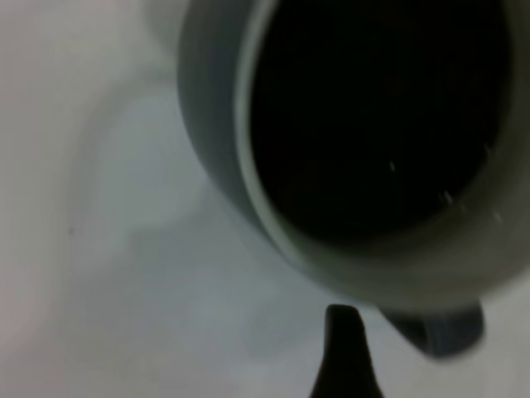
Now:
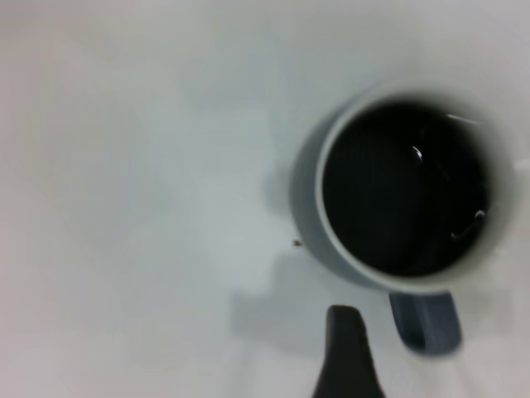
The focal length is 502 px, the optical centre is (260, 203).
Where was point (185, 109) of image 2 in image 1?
out of view
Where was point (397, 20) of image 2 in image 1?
out of view
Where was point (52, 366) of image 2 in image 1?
out of view
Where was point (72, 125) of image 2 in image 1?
out of view
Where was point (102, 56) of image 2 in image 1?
out of view
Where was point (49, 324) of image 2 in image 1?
out of view
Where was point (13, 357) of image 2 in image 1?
out of view
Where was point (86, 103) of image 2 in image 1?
out of view
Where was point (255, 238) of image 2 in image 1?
out of view
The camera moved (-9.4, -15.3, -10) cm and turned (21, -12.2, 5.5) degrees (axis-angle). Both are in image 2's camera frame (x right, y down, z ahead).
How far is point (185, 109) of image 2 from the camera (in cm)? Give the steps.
In image 1: out of view, so can't triangulate
Depth: about 29.5 cm
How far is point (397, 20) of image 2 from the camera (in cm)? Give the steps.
In image 1: out of view, so can't triangulate
Depth: about 29.2 cm
